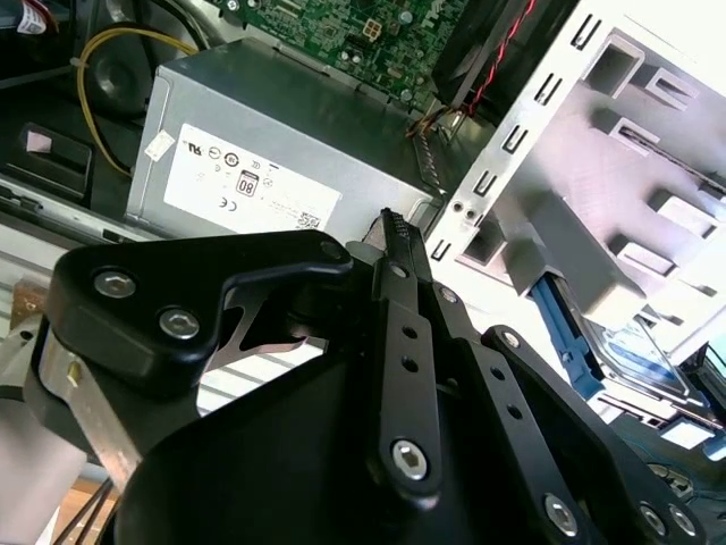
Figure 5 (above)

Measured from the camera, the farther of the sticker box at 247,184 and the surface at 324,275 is the sticker box at 247,184.
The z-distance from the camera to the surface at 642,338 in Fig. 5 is 34.6 centimetres.
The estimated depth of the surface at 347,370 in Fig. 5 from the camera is 8.7 centimetres.
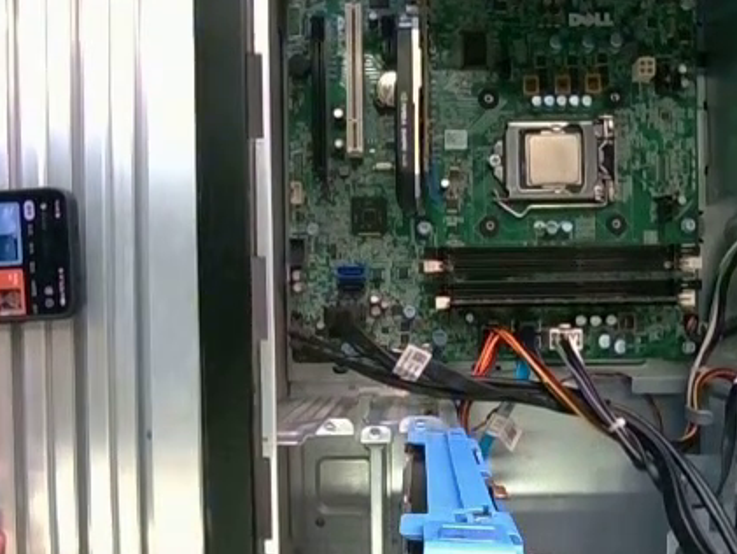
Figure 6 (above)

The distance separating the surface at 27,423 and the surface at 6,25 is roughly 24.8 centimetres.
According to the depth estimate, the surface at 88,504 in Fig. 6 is 43.9 centimetres from the camera.
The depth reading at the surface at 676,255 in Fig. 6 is 39.1 centimetres.
